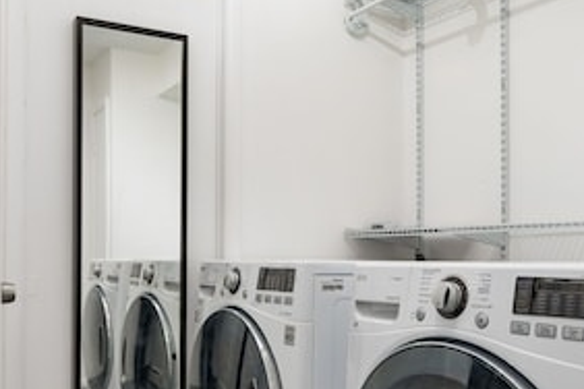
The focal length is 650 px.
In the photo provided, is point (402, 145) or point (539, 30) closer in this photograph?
point (539, 30)

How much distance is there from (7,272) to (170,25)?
43.9 inches

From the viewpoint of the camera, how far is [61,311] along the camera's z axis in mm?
2376

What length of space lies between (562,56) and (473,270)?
4.33ft

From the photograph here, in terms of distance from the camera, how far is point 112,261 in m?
2.46

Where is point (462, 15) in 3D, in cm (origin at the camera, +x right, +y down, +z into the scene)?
(72, -73, 275)

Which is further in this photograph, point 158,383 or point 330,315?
point 158,383

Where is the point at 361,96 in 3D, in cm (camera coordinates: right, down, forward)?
(32, -43, 298)

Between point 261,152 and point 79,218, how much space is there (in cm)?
76

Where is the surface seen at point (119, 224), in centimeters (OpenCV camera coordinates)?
(-63, 12, 248)

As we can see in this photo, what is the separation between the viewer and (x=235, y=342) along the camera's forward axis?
2.09 m

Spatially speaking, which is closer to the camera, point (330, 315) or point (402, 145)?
point (330, 315)

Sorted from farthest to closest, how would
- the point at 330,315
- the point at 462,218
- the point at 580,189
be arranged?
the point at 462,218, the point at 580,189, the point at 330,315

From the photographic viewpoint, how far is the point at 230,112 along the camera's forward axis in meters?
2.68

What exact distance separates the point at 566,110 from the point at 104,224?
1694 mm

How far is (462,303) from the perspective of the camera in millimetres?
1250

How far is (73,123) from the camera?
2450 mm

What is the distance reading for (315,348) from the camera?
180 centimetres

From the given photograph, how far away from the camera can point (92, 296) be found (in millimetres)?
2408

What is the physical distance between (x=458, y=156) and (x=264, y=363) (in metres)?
1.29

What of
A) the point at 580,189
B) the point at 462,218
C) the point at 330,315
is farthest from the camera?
the point at 462,218

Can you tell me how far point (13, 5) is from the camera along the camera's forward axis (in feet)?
7.66

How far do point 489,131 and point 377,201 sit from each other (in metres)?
0.64
